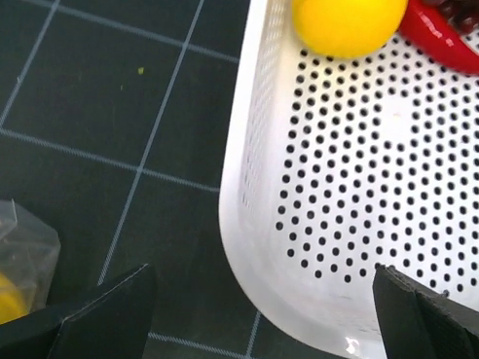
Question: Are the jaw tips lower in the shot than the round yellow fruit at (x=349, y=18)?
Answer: yes

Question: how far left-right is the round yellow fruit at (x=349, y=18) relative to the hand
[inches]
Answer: 2.2 right

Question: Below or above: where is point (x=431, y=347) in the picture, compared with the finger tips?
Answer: below

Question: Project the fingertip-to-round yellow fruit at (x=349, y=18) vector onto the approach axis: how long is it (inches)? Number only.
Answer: 7.5

